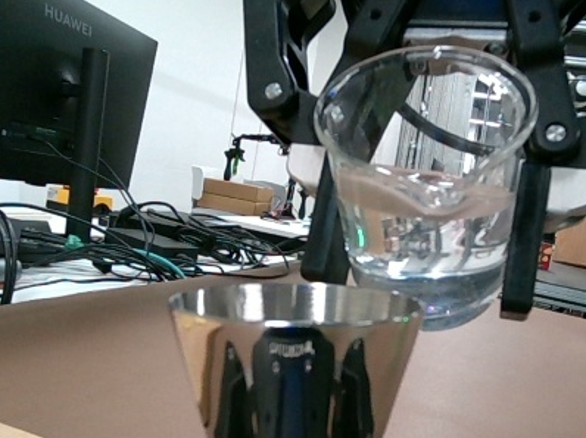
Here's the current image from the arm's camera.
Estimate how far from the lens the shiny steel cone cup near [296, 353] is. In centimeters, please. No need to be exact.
9 cm
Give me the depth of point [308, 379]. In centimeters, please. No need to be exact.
10 cm
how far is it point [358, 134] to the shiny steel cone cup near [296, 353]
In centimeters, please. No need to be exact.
8 cm
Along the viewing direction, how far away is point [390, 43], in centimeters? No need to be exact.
19 cm
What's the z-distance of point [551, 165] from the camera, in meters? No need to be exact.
0.16 m
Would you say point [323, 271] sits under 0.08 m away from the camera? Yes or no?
no
